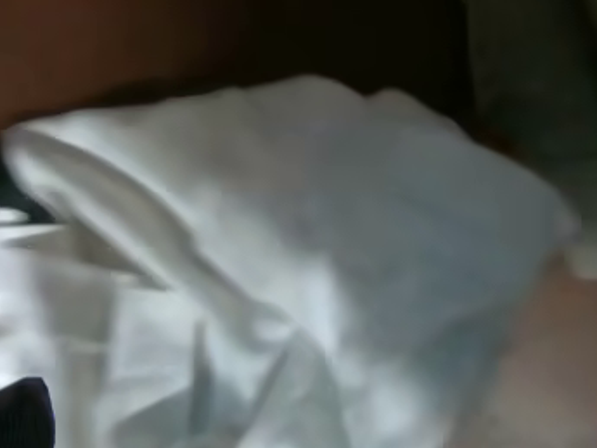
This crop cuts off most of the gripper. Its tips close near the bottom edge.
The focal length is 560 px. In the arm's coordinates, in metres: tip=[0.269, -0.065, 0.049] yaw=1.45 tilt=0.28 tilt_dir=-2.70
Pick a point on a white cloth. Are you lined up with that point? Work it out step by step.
White cloth: at (256, 310)
Where the gripper would land: (352, 336)
Error right in the picture: about -0.026 m
Error up in the picture: about 0.002 m
Picture right, in the arm's axes = (cos(yaw), sin(yaw)) = (cos(1.45), sin(1.45)) = (0.121, 0.993)
Picture up, in the arm's axes = (-sin(yaw), cos(yaw)) = (-0.993, 0.121)
Move = error right * picture right + error up * picture up = -0.026 * (0.121, 0.993) + 0.002 * (-0.993, 0.121) = (-0.005, -0.026) m
New position = tip + move = (0.269, -0.065) + (-0.005, -0.026) = (0.264, -0.091) m
Length of the move = sqrt((-0.005)^2 + (-0.026)^2) = 0.026 m
Lined up (within 0.02 m)? 0.026 >= 0.02, so no
